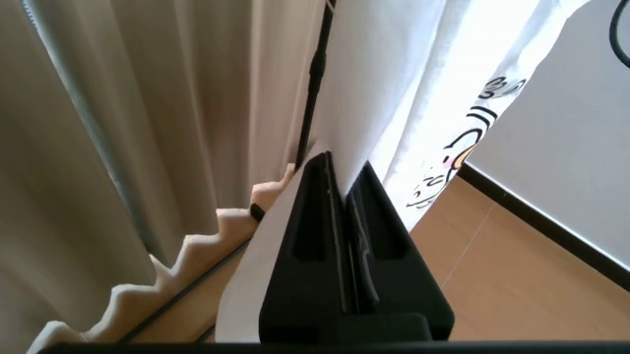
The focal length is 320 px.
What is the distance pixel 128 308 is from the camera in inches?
41.09

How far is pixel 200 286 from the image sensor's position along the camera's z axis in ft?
3.723

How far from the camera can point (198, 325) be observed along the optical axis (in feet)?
3.451

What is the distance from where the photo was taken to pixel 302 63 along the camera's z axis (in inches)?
39.72

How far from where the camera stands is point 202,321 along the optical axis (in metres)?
1.062
